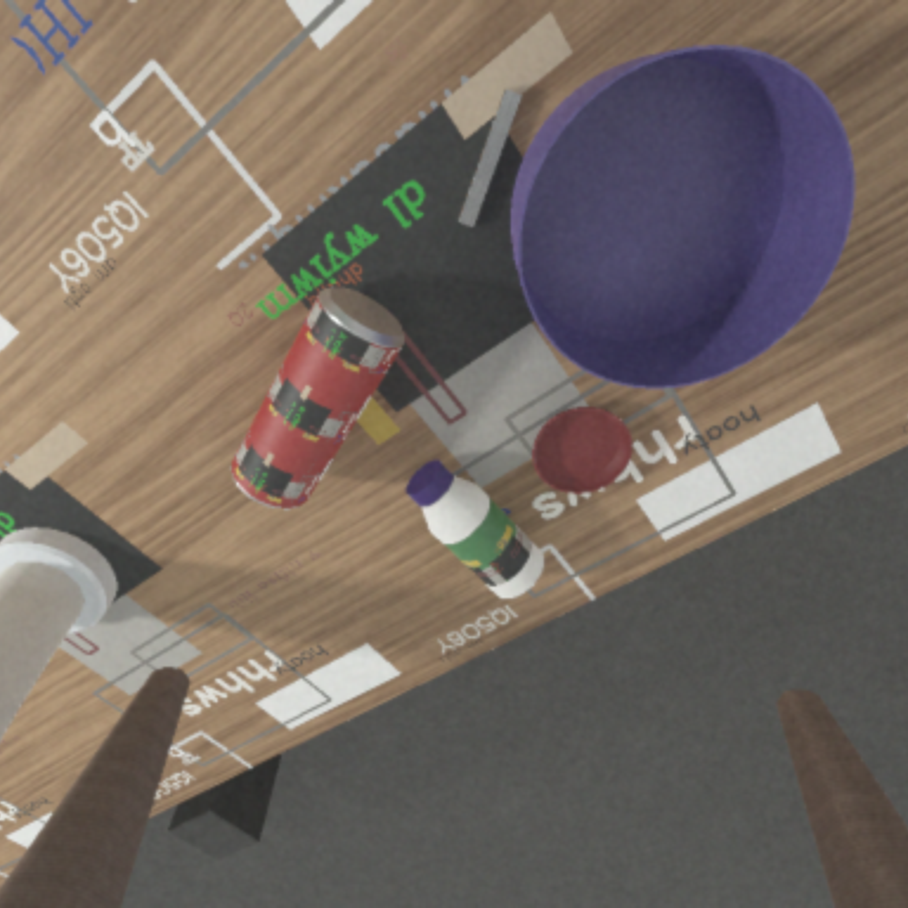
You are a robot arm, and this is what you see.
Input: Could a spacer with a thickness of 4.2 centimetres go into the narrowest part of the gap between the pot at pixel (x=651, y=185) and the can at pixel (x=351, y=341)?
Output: Yes
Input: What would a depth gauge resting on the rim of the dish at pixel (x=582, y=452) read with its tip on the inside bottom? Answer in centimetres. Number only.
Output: 1.0
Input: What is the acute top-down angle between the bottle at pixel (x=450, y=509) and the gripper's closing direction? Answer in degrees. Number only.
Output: 51
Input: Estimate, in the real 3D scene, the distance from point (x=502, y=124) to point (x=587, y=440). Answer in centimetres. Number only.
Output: 19.6
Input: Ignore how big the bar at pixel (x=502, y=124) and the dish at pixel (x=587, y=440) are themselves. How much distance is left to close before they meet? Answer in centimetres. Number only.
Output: 12.5
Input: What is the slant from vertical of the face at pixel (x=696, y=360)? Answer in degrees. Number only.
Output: 1
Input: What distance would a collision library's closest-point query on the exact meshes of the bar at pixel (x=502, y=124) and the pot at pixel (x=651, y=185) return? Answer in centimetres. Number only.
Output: 1.3
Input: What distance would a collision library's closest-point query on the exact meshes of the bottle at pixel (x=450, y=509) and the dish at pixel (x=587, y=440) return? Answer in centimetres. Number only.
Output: 3.4
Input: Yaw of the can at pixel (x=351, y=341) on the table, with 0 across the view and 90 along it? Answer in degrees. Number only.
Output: 58
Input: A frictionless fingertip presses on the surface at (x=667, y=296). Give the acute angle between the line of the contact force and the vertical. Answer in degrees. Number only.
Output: 0
